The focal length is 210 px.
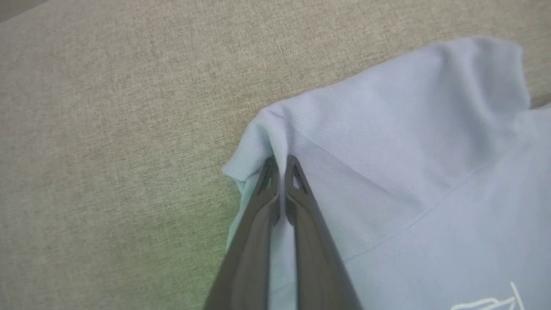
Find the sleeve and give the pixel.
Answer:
(387, 107)

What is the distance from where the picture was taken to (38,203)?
112 mm

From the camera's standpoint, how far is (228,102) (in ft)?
0.392

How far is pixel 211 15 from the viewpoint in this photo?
12.5cm

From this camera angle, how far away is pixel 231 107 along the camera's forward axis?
4.71 inches

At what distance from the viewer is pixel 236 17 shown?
12.4 centimetres
